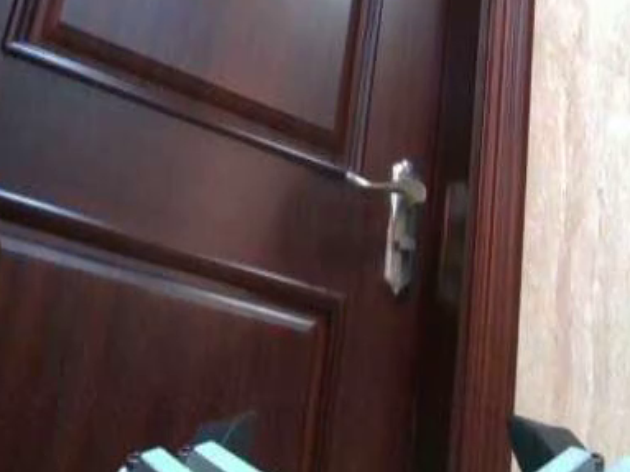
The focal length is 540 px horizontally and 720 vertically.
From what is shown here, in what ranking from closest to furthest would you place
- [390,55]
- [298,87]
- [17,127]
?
[17,127] < [298,87] < [390,55]

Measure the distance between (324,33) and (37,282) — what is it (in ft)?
1.478

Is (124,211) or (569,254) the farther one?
(569,254)

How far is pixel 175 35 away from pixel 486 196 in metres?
0.437

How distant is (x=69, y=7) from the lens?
2.234 feet

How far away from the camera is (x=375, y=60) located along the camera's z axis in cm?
80.5

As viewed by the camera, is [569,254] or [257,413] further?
[569,254]

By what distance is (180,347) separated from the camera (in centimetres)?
65.5

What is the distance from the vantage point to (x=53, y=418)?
1.981 ft

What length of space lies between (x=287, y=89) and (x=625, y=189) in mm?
524

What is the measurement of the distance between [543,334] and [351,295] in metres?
0.262

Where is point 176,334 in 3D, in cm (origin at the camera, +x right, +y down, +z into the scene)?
(-16.5, 9.0, 65.6)

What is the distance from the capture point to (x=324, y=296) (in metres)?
0.720

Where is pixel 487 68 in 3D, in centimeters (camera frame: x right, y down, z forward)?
(24.1, -17.5, 72.7)

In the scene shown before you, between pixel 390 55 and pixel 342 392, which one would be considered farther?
pixel 390 55

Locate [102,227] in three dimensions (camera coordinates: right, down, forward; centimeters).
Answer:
(-25.0, -0.7, 65.1)

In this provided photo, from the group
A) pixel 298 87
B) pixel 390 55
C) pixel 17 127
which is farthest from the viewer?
pixel 390 55

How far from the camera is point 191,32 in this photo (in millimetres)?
724

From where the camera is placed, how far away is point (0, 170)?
0.628 meters

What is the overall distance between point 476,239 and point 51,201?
1.688ft

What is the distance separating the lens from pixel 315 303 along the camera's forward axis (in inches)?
28.09

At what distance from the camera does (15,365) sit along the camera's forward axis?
0.602 m

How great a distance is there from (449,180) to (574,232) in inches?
7.40
